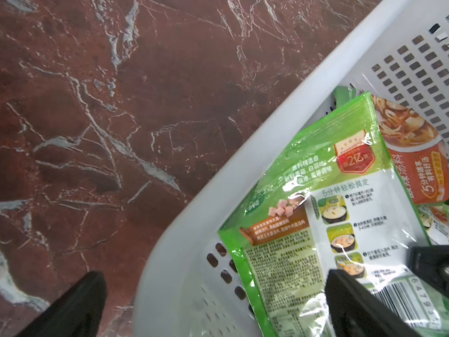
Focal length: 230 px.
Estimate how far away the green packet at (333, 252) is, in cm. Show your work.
True size ≈ 12.4 cm
Edge pixels: (246, 292), (417, 216)
Apparent size = √((417 - 246)² + (292 - 216)²) = 187 px
Distance = focal length · true size / apparent size = 230 · 12.4 / 187 = 15.3 cm
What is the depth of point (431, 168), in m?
0.230
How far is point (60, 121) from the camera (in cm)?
16.8
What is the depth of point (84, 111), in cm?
17.5
